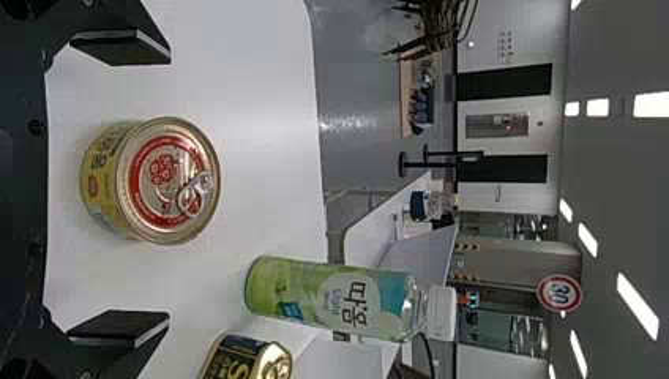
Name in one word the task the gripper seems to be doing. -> Grasping
What's the distance from my viewpoint to the can seen at (153, 180)? Tell me briefly. -> It's roughly 193 millimeters from the lens.
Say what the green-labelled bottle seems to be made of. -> Clear plastic
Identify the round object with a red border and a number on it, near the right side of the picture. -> It is a speed limit sign showing the number 30.
